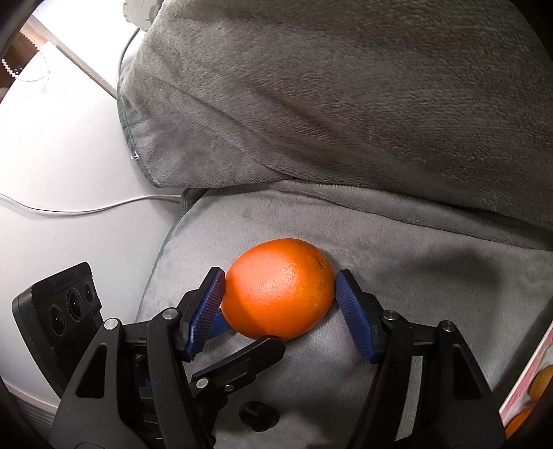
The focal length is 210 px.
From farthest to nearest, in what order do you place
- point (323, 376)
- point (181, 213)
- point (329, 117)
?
point (181, 213), point (323, 376), point (329, 117)

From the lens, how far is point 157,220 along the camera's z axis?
0.286 m

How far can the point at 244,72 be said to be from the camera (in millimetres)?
82

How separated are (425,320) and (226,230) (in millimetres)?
200

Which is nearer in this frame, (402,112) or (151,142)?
(402,112)

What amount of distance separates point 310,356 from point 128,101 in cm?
30.8

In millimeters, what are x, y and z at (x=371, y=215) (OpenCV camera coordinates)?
(69, -2, 147)

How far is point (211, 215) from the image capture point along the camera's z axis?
254 mm

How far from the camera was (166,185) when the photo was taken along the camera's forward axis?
0.228 m

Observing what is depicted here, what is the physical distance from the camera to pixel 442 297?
0.092 metres

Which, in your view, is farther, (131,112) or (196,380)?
(131,112)

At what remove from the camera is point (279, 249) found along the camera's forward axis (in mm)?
116

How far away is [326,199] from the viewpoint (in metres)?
0.175

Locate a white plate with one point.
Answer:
(525, 376)

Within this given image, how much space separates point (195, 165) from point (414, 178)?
8.04 inches

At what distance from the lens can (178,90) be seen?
0.133m

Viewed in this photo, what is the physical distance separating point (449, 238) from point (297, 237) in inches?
4.61

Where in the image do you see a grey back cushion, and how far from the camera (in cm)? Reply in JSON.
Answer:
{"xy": [346, 104], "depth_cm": 7.4}

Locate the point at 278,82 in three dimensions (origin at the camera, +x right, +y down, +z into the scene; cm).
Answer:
(0.0, -6.0, 8.0)

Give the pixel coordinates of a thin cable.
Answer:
(86,211)

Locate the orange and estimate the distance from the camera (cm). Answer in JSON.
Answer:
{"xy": [280, 287], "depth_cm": 10.3}
